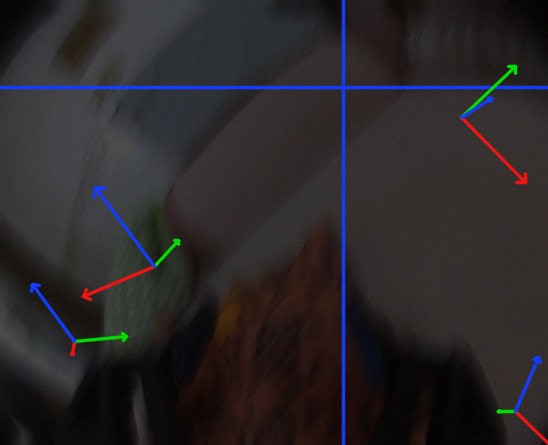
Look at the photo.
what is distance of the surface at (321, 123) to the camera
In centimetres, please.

42.0 cm

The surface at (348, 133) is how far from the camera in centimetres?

42.6 cm

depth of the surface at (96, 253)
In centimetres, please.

81.4 cm

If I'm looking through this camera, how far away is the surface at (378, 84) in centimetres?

37.8 cm

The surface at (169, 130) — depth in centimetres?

53.0 cm

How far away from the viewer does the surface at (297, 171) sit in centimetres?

46.0 cm

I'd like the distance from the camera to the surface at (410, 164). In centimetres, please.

23.9 cm

